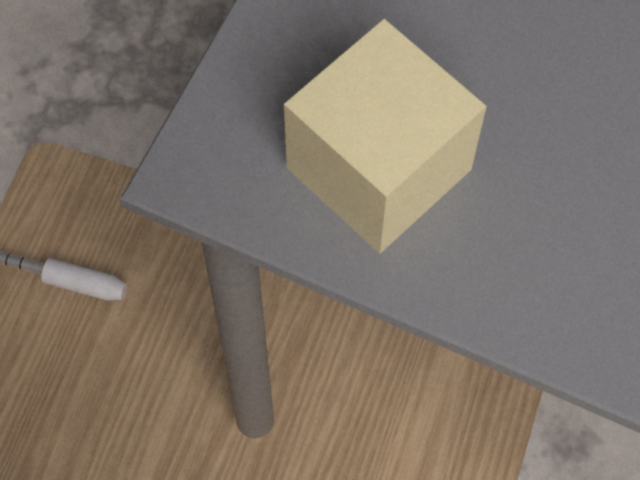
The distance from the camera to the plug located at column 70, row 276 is sixty-eight centimetres.
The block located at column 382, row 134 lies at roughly thirty-seven centimetres from the camera.
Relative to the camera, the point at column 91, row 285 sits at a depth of sixty-seven centimetres.
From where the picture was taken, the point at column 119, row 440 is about sixty-six centimetres away.
